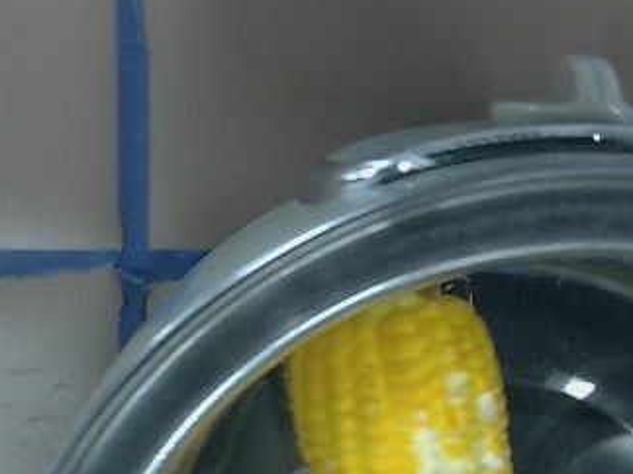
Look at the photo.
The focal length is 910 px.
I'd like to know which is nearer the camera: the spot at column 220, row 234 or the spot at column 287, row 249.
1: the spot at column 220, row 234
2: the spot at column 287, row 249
2

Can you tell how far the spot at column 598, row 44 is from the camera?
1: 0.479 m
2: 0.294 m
2

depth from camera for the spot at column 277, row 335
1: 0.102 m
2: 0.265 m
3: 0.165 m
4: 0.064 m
3

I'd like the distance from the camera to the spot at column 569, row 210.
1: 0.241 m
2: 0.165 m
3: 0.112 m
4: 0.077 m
2

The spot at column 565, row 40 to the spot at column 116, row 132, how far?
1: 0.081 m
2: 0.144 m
2

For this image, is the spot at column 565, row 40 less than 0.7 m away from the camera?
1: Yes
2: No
1

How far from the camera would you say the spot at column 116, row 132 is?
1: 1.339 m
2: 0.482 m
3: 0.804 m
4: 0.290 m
4

